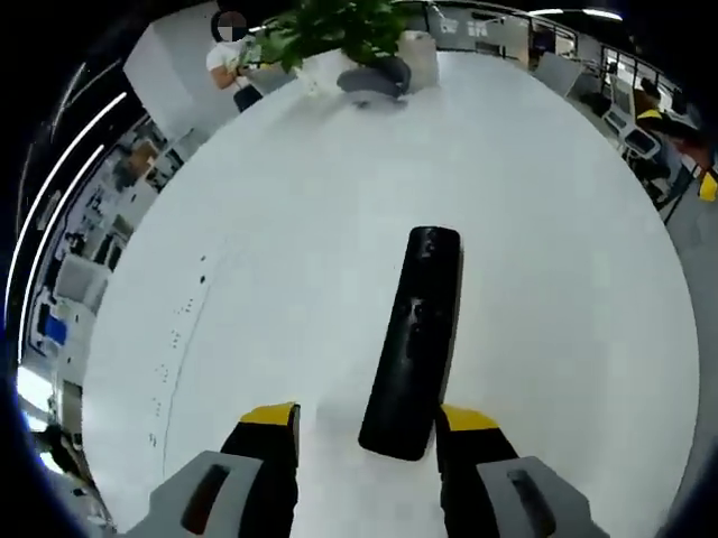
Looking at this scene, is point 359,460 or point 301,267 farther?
point 301,267

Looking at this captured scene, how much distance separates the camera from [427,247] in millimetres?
161

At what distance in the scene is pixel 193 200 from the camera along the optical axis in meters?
0.350

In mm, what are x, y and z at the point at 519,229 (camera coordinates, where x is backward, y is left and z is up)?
(-167, -125, 49)

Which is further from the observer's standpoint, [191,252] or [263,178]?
[263,178]

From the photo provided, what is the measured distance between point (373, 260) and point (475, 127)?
0.260 m

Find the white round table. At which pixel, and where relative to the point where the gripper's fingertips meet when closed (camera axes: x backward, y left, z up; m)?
(539,225), offset (-0.040, -0.149, 0.104)

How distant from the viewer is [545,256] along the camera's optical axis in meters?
0.151

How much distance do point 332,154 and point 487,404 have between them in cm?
31.8

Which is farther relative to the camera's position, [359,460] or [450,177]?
[450,177]

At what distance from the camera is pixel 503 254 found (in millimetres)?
160

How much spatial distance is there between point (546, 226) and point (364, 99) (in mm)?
351

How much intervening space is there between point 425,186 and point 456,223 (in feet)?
0.179

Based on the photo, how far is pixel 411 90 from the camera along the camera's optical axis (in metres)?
0.371

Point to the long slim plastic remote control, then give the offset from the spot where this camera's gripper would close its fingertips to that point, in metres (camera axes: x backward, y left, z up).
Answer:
(415, 335), offset (-0.013, -0.029, 0.022)

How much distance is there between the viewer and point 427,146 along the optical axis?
0.800ft

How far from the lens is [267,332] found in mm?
174

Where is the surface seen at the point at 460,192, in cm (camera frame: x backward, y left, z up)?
(-19.8, -8.3, 8.9)

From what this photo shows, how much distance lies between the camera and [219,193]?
0.319 metres
